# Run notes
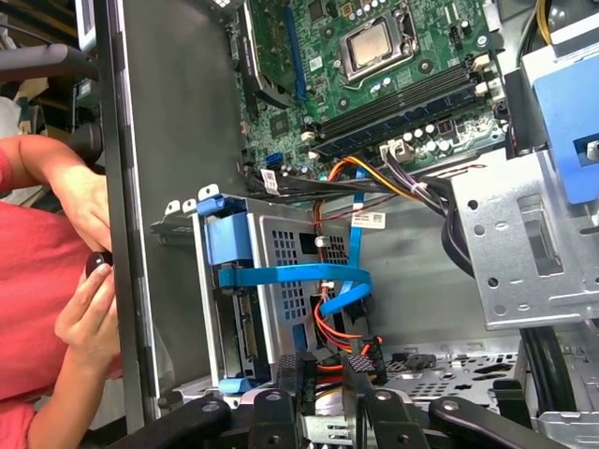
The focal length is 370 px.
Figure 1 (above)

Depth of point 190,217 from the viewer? 0.262m.
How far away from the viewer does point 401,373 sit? 0.262m.
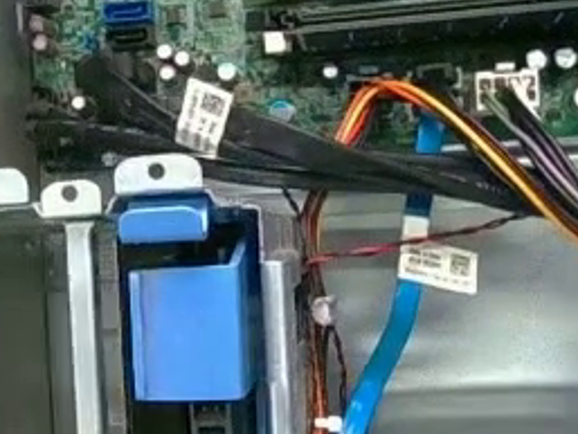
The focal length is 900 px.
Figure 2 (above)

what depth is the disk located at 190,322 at 0.172m.
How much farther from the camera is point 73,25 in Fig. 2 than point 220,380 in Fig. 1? 0.102m.
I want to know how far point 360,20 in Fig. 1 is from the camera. 0.335m.
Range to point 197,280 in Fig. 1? 0.306m.
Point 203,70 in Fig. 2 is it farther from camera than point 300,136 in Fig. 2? Yes.
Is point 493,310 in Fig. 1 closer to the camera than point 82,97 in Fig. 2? Yes.
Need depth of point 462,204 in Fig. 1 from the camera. 0.145m.
